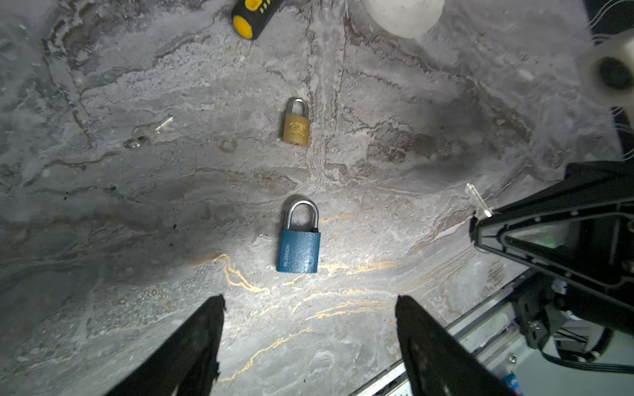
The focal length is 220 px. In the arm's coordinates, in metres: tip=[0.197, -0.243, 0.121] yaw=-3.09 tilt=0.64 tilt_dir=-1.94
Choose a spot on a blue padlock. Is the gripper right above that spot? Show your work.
Blue padlock: pixel (298, 249)
Where the gripper would land: (273, 260)
Error right in the picture ≈ 0.019 m
Error up in the picture ≈ 0.009 m
Picture right, in the arm's axes = (cos(yaw), sin(yaw)) = (cos(-3.09), sin(-3.09)) = (-0.999, -0.052)
Picture up, in the arm's axes = (-sin(yaw), cos(yaw)) = (0.052, -0.999)
Move = error right · picture right + error up · picture up = 0.019 · (-0.999, -0.052) + 0.009 · (0.052, -0.999) = (-0.019, -0.010) m
Target = tip + move = (0.197, -0.243) + (-0.019, -0.010) = (0.178, -0.253) m
Length of the move = √((-0.019)² + (-0.010)²) = 0.021 m
Lined up (within 0.02 m)? 0.021 ≥ 0.02, so no
